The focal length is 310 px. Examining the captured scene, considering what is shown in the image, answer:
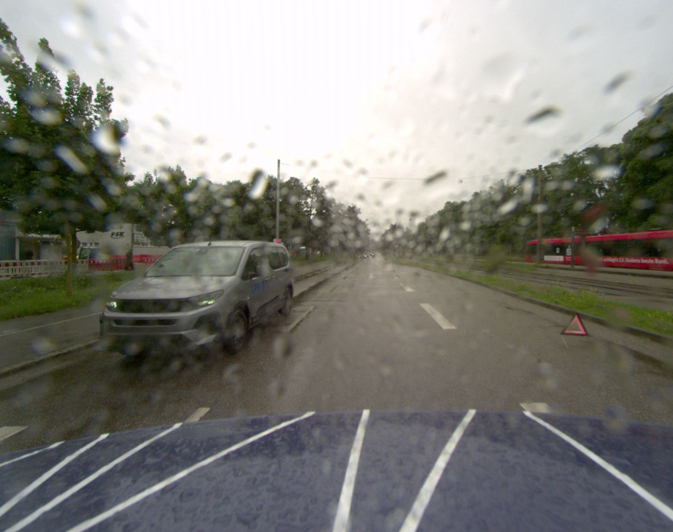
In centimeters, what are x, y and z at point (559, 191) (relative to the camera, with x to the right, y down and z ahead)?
(3698, -1225, 4801)

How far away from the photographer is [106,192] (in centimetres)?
1059

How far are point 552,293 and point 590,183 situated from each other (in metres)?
47.8

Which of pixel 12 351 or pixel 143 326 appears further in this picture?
pixel 12 351

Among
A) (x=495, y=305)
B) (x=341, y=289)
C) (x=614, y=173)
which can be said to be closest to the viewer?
(x=495, y=305)

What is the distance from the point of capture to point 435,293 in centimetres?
1170

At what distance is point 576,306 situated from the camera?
7203 mm

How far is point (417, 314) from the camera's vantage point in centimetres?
799

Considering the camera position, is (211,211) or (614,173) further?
(614,173)

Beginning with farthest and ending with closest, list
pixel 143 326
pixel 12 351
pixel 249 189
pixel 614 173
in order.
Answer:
pixel 614 173
pixel 249 189
pixel 12 351
pixel 143 326

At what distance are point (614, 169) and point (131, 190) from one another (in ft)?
189

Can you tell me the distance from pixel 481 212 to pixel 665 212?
1769 inches

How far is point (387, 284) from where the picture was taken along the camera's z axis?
49.9 feet

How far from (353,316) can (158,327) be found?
4.71 meters

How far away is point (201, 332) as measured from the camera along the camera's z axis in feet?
14.3

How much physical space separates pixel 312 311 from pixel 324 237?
49.2m

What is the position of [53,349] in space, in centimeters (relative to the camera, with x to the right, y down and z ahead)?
(-491, 146, 610)

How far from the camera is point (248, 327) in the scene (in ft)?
17.9

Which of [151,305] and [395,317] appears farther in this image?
[395,317]

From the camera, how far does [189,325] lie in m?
4.32

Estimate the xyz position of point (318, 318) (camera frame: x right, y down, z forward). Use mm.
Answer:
(-415, 1305, 7946)

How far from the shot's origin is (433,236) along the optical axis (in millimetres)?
59534

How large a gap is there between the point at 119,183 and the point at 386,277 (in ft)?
44.9
